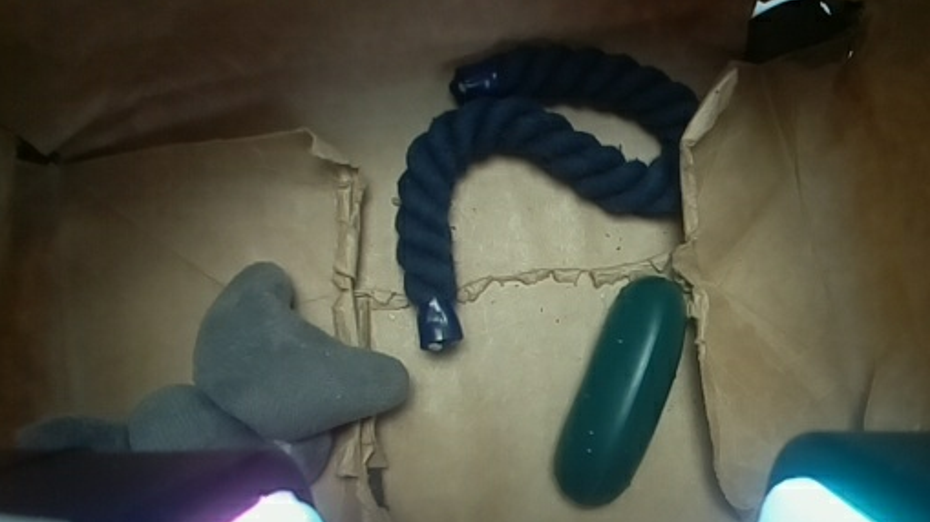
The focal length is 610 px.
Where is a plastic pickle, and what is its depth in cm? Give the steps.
Position in the image: (622, 391)
Edges: (578, 504), (669, 279)
Apparent size = sqrt((669 - 578)^2 + (504 - 279)^2) = 243 px
Physical size ≈ 7.4 cm
Distance from the camera = focal length * physical size / apparent size = 610 * 7.4 / 243 = 18.6 cm
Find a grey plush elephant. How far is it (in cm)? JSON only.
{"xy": [276, 360], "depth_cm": 15.0}
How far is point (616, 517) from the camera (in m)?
0.186
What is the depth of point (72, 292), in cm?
17.8
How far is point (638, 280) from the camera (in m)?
0.190
